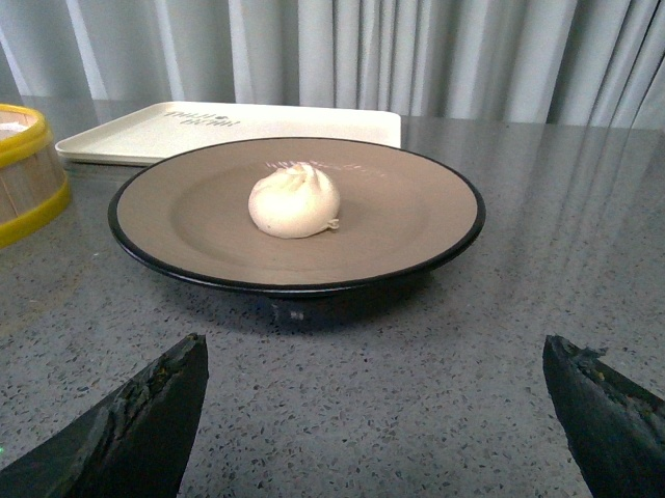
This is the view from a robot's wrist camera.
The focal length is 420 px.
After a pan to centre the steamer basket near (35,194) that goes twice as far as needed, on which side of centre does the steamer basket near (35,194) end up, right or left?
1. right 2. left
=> 1. right
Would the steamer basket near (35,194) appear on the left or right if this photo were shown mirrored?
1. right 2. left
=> 1. right
